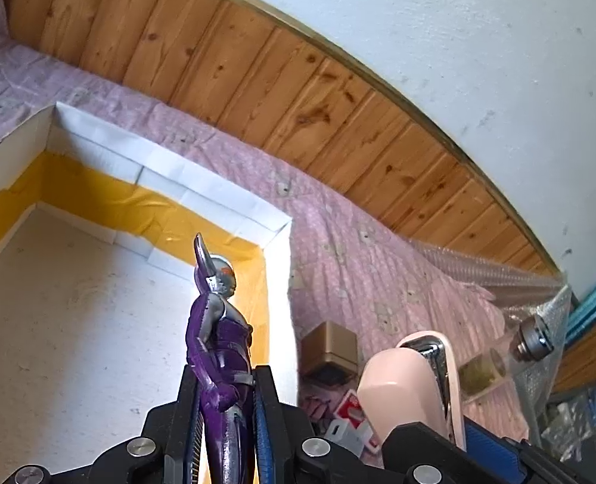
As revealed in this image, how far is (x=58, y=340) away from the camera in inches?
9.01

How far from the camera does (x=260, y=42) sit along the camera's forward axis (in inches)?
20.30

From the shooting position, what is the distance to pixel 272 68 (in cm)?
54.5

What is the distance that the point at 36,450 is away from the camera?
6.60 inches

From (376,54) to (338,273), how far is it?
1.173 ft

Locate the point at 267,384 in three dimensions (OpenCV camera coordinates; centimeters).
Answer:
(-0.8, 4.1, 10.2)

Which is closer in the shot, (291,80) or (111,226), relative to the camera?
(111,226)

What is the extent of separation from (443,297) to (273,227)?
543mm

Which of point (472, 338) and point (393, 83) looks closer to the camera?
point (393, 83)

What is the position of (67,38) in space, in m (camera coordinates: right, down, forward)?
(-0.362, -0.363, 0.464)

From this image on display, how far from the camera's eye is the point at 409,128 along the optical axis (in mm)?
617

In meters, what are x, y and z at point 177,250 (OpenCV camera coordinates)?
(-0.110, 0.007, 0.326)

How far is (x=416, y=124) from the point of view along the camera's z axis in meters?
0.611

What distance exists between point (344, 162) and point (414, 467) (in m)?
0.626

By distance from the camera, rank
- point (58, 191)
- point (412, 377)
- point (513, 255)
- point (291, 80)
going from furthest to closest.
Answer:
point (513, 255) → point (291, 80) → point (58, 191) → point (412, 377)

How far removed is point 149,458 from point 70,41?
2.164ft

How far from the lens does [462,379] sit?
537 mm

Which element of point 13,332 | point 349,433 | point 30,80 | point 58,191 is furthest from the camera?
point 30,80

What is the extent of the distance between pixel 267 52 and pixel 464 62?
0.334 m

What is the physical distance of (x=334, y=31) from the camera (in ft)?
1.684

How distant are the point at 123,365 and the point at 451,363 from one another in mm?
238

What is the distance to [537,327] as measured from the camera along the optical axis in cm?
45.3

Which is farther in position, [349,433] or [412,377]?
[349,433]
